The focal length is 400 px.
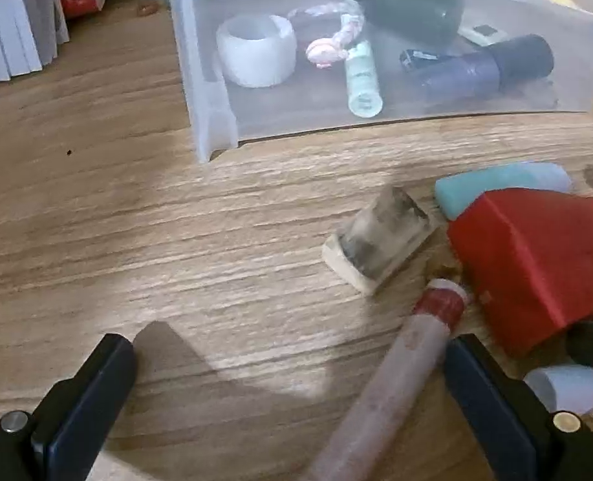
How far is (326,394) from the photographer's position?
11.4cm

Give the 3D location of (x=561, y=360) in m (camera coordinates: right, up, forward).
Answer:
(0.099, -0.046, 0.120)

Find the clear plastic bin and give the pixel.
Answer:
(194, 70)

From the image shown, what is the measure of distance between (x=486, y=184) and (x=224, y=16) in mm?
118

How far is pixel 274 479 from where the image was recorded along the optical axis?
0.325ft

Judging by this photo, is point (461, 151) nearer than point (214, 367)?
No

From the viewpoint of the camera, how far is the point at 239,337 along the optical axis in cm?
12.3

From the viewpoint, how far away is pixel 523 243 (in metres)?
0.115

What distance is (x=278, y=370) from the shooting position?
118mm

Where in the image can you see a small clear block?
(382, 238)

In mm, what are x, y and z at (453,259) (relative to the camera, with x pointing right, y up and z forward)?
(58, -7, 139)

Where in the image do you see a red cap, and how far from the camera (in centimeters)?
[440, 305], 11.7 centimeters

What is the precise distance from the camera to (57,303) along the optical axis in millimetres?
124

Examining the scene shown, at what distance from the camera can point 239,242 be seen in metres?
0.143

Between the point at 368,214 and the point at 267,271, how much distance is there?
4.1 centimetres

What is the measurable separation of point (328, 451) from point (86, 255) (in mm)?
110

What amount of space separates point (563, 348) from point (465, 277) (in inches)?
1.97

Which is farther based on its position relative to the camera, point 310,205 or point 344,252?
point 310,205

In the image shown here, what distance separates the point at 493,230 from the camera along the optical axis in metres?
0.123
